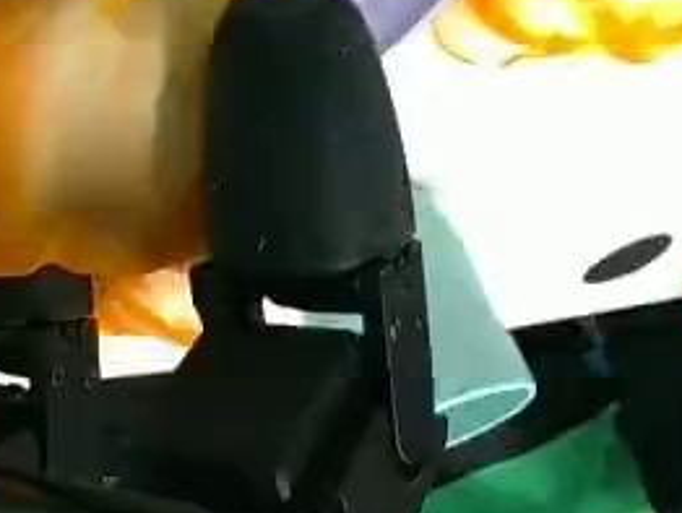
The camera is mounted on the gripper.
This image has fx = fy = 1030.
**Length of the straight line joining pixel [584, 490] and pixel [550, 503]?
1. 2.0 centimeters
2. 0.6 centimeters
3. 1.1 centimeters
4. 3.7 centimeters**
4

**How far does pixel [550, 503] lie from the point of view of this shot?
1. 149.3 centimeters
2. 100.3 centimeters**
2

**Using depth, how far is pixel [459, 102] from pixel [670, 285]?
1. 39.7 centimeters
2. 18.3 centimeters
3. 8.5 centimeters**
1

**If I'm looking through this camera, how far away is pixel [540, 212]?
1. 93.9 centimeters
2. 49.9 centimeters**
2

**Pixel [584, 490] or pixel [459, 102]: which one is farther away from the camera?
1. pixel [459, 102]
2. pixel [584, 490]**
2

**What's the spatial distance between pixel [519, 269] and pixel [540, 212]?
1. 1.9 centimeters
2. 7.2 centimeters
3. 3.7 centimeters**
2

